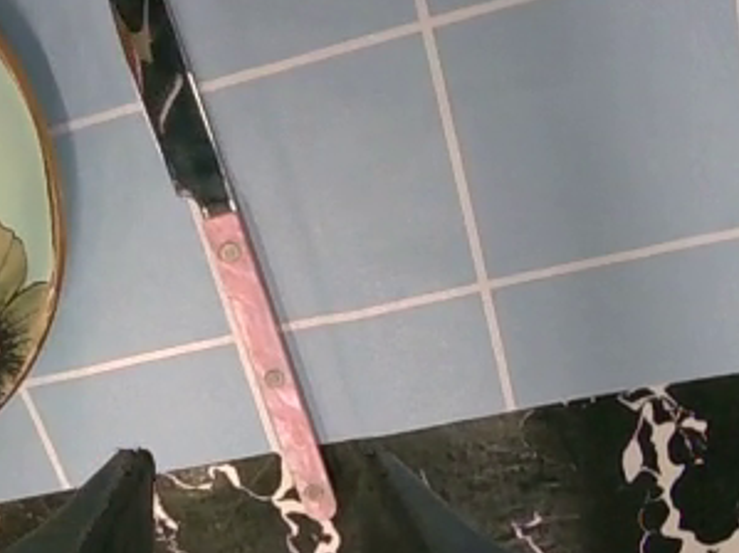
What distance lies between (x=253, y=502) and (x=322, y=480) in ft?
0.107

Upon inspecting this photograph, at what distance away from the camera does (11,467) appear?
0.348 metres

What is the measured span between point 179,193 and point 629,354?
0.499 ft

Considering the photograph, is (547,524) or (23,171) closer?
(23,171)

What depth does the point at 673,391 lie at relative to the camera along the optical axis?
323 mm

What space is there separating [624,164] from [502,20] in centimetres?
5.5

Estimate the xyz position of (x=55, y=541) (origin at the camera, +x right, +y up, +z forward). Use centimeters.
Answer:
(-3.5, -3.0, 10.3)

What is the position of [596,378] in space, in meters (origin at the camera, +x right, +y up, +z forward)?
(0.073, -0.034, 0.322)

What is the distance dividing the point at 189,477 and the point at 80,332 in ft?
0.222

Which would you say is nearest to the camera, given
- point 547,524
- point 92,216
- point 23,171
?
point 23,171

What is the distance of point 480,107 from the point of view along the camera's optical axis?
0.293 metres

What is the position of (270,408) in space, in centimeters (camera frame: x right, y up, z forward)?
(-3.4, -4.5, 32.5)

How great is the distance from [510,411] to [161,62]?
0.159m

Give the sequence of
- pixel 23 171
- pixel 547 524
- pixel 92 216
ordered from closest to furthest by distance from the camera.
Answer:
pixel 23 171 → pixel 92 216 → pixel 547 524

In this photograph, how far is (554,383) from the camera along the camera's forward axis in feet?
1.062

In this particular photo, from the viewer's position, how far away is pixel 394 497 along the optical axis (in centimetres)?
12.5

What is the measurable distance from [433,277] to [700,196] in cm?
8.2

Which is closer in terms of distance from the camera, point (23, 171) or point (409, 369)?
point (23, 171)

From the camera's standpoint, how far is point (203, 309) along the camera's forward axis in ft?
1.052

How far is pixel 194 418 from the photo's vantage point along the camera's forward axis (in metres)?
0.337

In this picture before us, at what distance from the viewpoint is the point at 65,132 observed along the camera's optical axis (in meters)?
0.301

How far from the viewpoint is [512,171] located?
0.299 m

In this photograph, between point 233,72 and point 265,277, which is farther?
point 265,277
